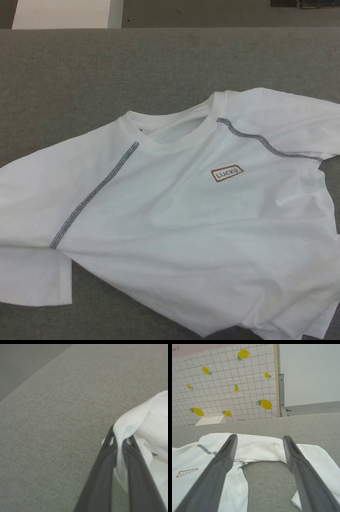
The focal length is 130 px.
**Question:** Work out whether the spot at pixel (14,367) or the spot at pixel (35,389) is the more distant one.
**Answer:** spot at pixel (14,367)

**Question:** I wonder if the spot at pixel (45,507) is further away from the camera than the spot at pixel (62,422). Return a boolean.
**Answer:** False

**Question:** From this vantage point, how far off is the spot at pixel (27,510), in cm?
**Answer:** 17.4

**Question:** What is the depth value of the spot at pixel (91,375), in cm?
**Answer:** 25.8

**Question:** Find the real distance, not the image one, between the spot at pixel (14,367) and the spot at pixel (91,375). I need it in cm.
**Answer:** 89.1

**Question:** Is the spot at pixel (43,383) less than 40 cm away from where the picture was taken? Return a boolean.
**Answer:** True

